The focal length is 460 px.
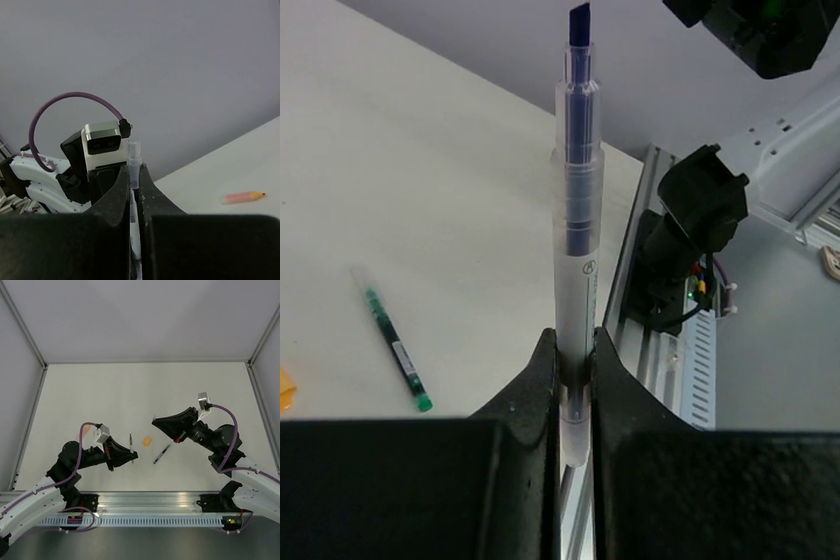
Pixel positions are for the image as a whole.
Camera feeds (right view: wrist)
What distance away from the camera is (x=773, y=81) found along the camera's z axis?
0.667 m

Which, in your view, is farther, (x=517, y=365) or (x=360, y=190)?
(x=360, y=190)

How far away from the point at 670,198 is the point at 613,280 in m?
0.113

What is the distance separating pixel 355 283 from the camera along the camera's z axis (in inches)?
15.21

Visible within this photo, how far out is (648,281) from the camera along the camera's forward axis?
511mm

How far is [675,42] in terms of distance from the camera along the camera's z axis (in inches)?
26.16

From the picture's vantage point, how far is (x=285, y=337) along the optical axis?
33.6cm

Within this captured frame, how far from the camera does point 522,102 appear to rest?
700 millimetres

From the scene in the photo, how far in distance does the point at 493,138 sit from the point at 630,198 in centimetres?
20.3

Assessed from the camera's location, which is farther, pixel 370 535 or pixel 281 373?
pixel 281 373

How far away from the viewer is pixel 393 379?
34.5cm

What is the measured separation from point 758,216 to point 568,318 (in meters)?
0.734

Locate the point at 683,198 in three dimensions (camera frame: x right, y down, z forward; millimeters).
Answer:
(123, -81, 450)

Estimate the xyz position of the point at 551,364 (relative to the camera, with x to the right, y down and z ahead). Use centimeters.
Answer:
(-0.2, 2.0, 11.0)

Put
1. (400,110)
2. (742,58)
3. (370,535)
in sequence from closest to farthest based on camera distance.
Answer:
1. (370,535)
2. (742,58)
3. (400,110)

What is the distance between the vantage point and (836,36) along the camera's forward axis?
306 mm

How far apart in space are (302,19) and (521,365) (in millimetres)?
566

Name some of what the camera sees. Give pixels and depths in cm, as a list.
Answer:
- grey-silver pen (577,233): 9.5 cm
